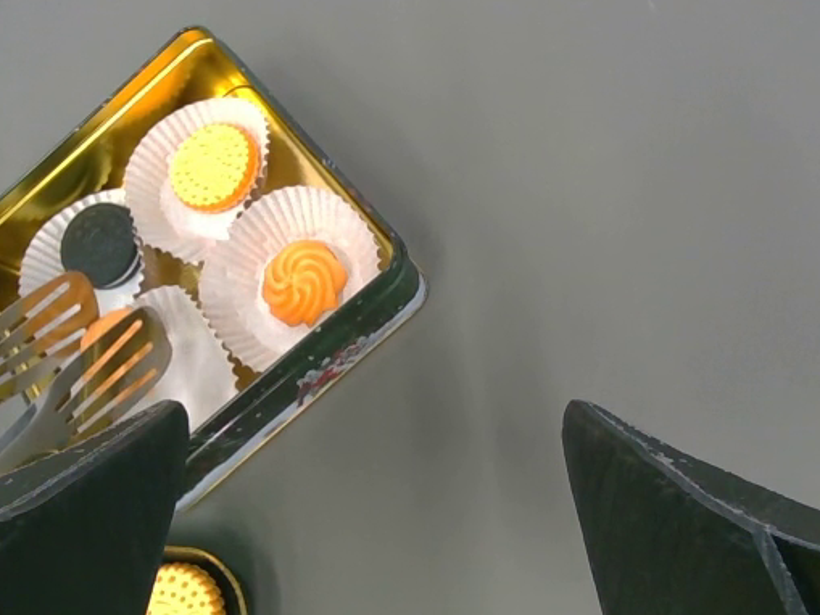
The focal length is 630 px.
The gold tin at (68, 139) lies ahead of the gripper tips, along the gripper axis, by 7.5 in.
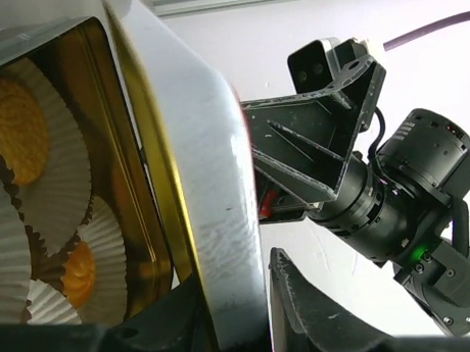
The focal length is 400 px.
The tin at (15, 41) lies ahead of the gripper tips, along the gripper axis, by 1.9 in.
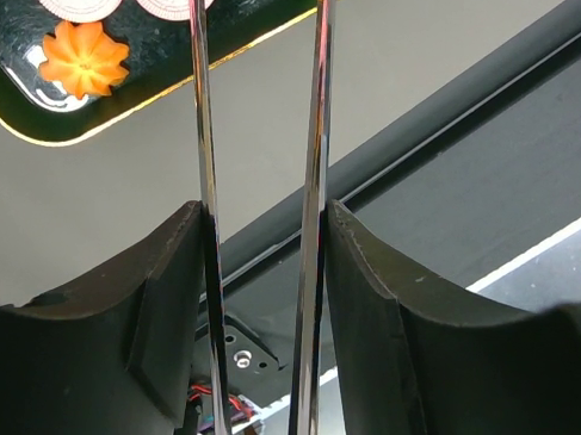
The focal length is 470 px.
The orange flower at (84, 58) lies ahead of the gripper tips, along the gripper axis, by 4.2 in.
